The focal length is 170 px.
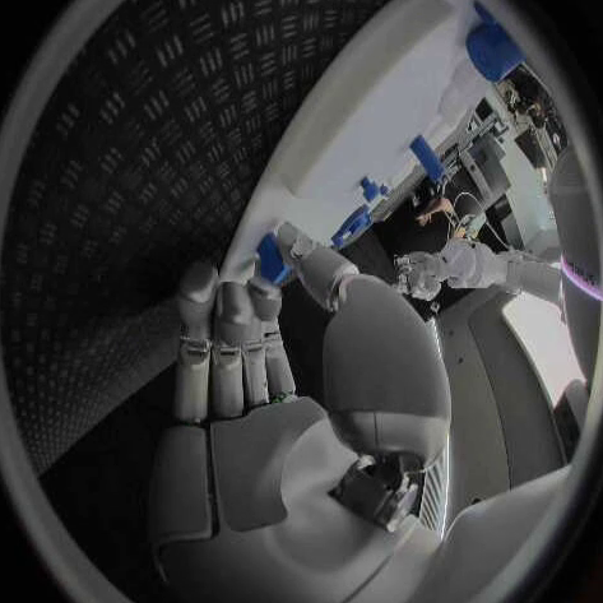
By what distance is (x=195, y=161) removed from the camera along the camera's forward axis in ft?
0.143

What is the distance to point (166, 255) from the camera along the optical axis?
0.207 ft

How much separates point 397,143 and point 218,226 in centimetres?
13.2

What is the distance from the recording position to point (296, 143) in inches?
2.36

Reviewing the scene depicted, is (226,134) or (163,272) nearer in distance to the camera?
(226,134)

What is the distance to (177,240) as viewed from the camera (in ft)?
0.207

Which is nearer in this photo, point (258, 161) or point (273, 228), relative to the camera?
point (258, 161)

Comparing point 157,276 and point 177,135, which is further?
point 157,276

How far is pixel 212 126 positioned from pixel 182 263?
0.059 metres

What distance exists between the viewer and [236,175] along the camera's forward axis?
62 mm

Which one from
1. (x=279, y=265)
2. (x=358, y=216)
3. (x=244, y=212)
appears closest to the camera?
(x=244, y=212)

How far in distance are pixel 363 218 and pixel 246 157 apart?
0.809 feet

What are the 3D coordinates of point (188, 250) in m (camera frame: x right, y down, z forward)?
(-0.057, -0.021, 0.073)

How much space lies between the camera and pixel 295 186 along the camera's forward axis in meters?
0.069

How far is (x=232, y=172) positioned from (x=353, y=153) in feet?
0.196

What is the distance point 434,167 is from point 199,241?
18.5 cm

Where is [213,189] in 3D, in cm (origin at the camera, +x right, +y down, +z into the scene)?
(-3.6, -3.7, 5.9)

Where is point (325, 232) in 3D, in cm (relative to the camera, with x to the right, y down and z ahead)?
(3.5, -7.8, 23.5)

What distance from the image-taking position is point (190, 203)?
0.180 ft

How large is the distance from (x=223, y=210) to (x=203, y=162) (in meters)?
0.028

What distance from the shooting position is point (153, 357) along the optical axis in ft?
0.395

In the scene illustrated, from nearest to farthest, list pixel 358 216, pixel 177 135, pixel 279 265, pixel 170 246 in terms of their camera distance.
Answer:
pixel 177 135, pixel 170 246, pixel 279 265, pixel 358 216

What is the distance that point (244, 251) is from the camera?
0.356 feet
